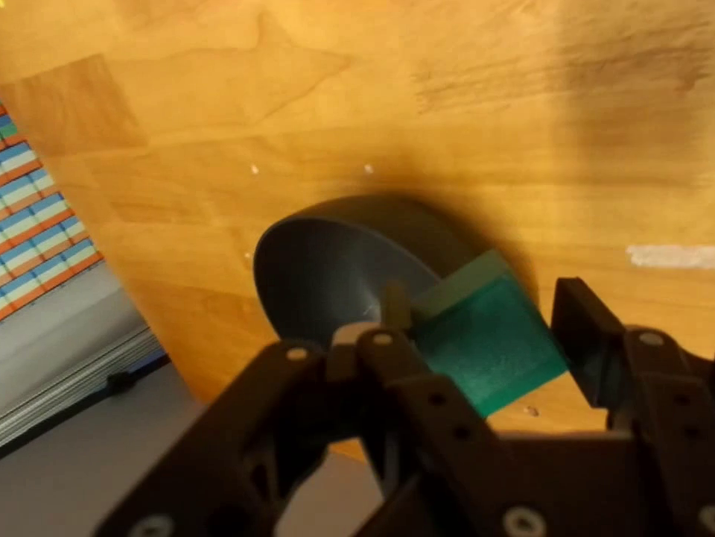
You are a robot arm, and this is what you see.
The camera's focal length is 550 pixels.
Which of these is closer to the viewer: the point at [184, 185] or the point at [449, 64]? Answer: the point at [449, 64]
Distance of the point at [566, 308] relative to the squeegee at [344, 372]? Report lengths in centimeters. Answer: I don't see the squeegee anywhere in the frame.
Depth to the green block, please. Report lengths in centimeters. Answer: ~14.2 centimetres
